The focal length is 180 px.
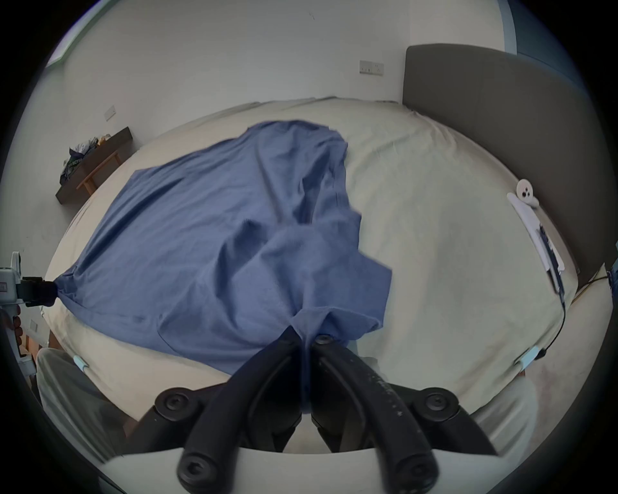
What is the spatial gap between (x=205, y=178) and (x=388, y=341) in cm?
38.2

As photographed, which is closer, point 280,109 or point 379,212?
point 379,212

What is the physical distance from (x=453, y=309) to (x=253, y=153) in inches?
16.20

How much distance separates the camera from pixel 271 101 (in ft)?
3.213

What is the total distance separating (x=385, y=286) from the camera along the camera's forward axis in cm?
16.5

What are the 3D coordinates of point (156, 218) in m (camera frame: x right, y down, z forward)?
(-0.265, -0.051, 0.241)

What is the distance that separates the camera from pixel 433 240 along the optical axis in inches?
7.65

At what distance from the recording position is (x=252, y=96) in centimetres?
94.6

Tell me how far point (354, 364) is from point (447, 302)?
0.504ft

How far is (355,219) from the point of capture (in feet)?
0.700

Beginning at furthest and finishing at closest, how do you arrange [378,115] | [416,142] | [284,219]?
1. [378,115]
2. [416,142]
3. [284,219]

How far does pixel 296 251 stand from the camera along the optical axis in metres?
0.172

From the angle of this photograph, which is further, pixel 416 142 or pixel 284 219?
pixel 416 142

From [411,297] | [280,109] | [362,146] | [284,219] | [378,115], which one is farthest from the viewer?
[280,109]

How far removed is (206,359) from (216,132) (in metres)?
0.748

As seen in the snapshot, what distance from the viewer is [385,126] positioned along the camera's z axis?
0.483m

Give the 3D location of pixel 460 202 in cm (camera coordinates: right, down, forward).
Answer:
(26.1, -7.8, 23.7)

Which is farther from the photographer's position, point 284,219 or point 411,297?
point 284,219

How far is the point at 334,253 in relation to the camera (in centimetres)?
16.8

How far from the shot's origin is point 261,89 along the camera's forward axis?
91.3 cm

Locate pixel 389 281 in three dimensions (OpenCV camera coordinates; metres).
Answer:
(0.080, 0.033, 0.169)

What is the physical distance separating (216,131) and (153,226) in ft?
1.842

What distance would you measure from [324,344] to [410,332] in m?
0.109
